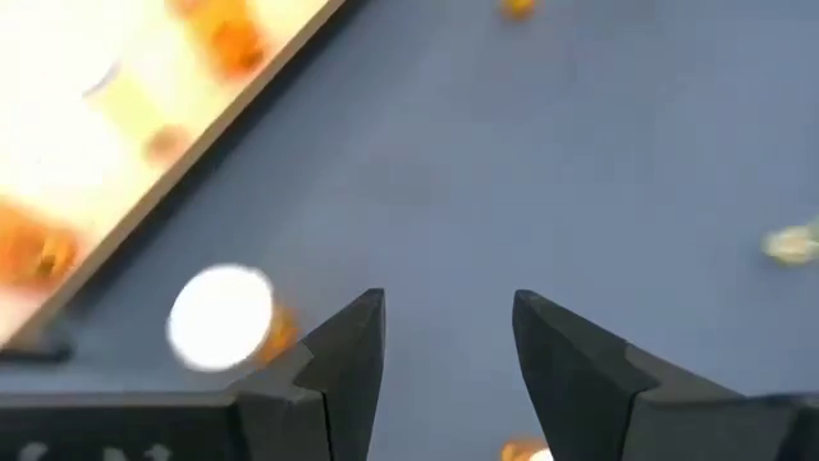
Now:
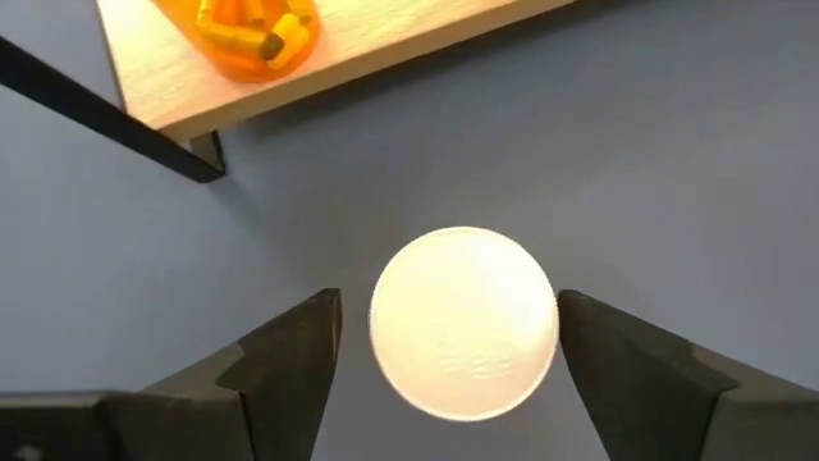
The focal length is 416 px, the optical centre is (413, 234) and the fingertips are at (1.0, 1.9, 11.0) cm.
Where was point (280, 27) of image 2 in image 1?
[46, 251]
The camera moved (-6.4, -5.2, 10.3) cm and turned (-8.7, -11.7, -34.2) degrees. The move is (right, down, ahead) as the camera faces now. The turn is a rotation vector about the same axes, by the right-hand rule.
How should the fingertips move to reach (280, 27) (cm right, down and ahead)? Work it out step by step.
In image 1: (46, 251)
Lens distortion: too large to triangulate
Depth by eye ~ 11.7 cm
Right of the camera = (x - centre x) * depth / focal length = (280 - 413) * 11.7 / 416 = -3.7 cm
Down from the camera = (y - centre y) * depth / focal length = (27 - 234) * 11.7 / 416 = -5.8 cm
From the fingertips = (right, down, depth) - fingertips = (-3.7, -5.8, 11.7) - (1.0, 1.9, 11.0) = (-4.7, -7.7, 0.7) cm
Would closing now pinch that exact spot? no
